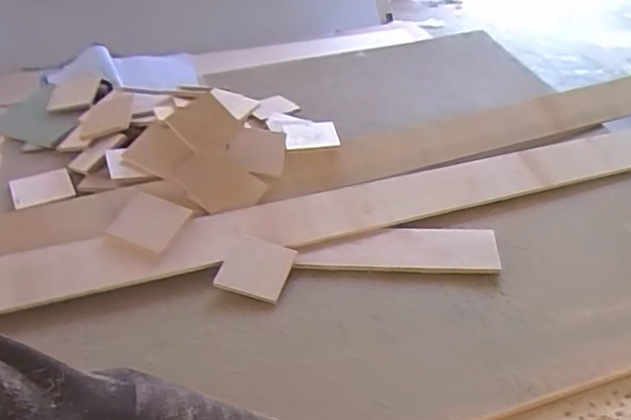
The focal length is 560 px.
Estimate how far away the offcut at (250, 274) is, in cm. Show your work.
Edge pixels: (223, 258), (287, 279)
True span ≈ 10.5 cm
Span in pixels = √((287 − 223)² + (279 − 258)²) = 67 px
Distance = focal length × true span ÷ span in pixels = 560 × 10.5 ÷ 67 = 87.8 cm
